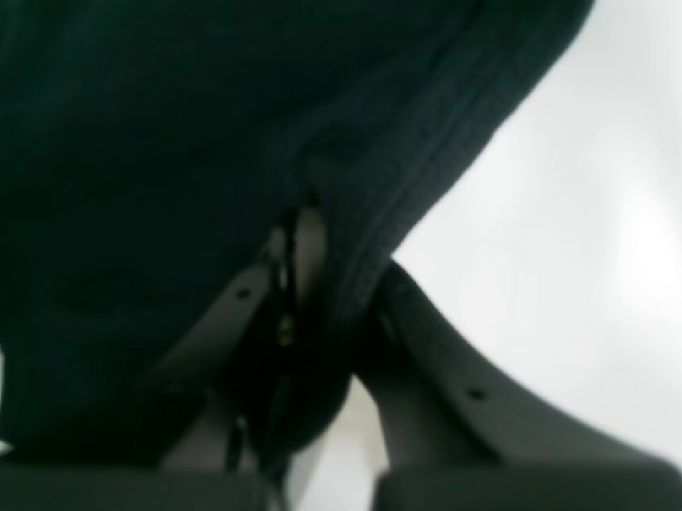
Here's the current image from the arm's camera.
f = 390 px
Q: How far is point (453, 405) away from point (435, 477)?
[A] 20 mm
[B] 61 mm
[C] 35 mm
A: A
Q: How far off is point (453, 405) from whoever took this picture?
[A] 57 mm
[B] 90 mm
[C] 141 mm
[D] 222 mm
A: A
Q: From the camera, how far is point (454, 424)?
[A] 55 mm
[B] 28 mm
[C] 109 mm
A: A
Q: Give me the direct distance from point (171, 414) to point (548, 448).
[A] 34 mm
[B] 24 mm
[C] 50 mm
[D] 73 mm
A: C
Q: What's the z-distance of point (548, 448) from the camera?
[A] 10 mm
[B] 5 mm
[C] 23 mm
[D] 49 mm
A: D
